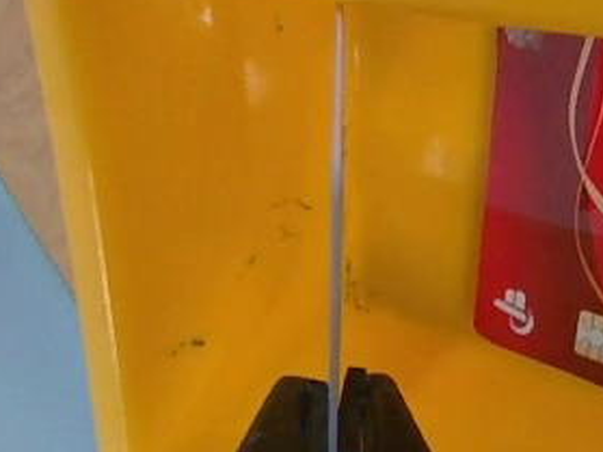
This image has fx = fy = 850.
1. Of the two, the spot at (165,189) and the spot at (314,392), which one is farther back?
spot at (165,189)
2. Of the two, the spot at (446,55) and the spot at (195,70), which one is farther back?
spot at (446,55)
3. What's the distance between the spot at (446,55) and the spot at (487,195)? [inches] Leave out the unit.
1.2
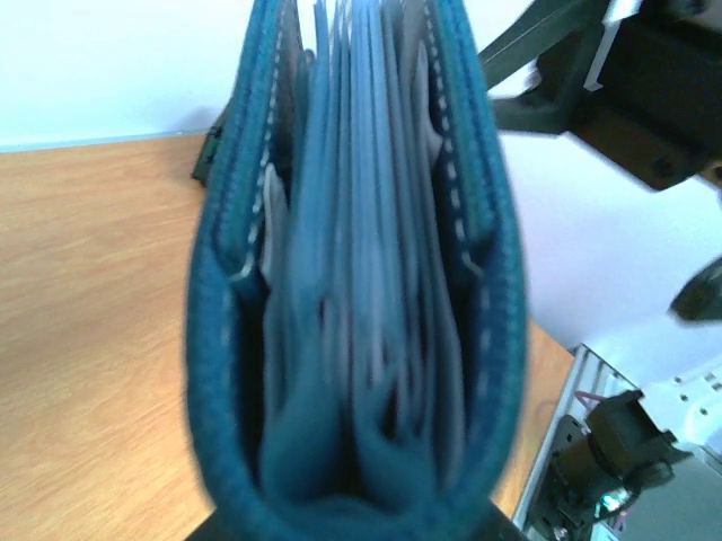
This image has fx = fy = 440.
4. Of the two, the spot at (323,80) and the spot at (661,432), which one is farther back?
spot at (661,432)
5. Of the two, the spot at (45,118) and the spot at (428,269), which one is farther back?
spot at (45,118)
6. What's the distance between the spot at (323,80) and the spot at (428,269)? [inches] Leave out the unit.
1.3
